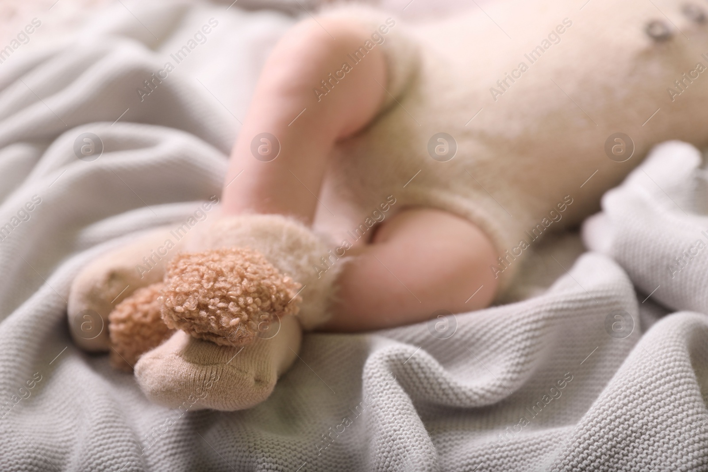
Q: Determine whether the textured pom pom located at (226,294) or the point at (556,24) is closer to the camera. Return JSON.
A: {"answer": "textured pom pom located at (226,294)"}
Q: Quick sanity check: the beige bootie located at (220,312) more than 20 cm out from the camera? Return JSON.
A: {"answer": true}
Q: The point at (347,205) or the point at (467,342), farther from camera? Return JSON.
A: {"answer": "point at (347,205)"}
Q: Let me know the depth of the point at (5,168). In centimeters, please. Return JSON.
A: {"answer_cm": 33.7}
